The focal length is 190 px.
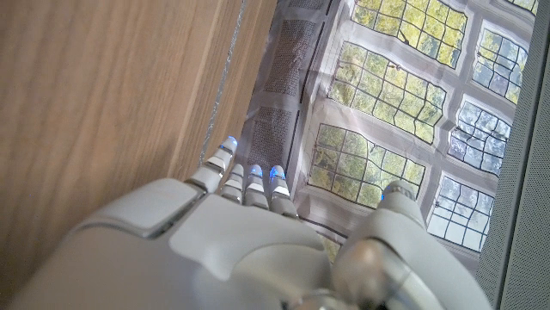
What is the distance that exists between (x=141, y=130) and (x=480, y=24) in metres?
0.922

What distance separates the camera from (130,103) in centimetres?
13.7

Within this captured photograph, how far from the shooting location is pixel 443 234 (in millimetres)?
566

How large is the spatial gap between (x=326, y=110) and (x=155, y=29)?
16.88 inches

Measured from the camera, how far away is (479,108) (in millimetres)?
582

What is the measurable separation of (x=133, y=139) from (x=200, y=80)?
0.113 m

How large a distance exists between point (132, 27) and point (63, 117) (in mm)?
66

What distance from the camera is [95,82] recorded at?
4.31 inches

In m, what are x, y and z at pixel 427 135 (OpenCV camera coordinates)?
(0.434, -0.070, 0.556)

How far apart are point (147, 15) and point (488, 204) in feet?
2.903

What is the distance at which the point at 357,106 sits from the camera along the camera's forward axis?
1.690 feet

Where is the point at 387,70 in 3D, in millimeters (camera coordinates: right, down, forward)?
(302, -235, 531)

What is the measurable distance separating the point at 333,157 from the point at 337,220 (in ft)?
0.531

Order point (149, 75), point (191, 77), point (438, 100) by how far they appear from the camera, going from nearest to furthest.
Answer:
point (149, 75), point (191, 77), point (438, 100)

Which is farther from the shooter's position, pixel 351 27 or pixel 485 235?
pixel 485 235

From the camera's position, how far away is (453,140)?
0.577m

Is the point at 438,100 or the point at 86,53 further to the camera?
the point at 438,100

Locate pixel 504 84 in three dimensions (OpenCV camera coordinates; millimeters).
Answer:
(701, -221, 594)

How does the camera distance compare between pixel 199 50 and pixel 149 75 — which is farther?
pixel 199 50

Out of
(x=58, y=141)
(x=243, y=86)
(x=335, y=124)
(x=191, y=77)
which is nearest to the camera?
(x=58, y=141)

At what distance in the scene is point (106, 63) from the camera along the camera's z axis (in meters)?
0.113

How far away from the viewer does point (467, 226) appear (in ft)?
1.891

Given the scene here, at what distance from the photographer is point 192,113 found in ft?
0.765
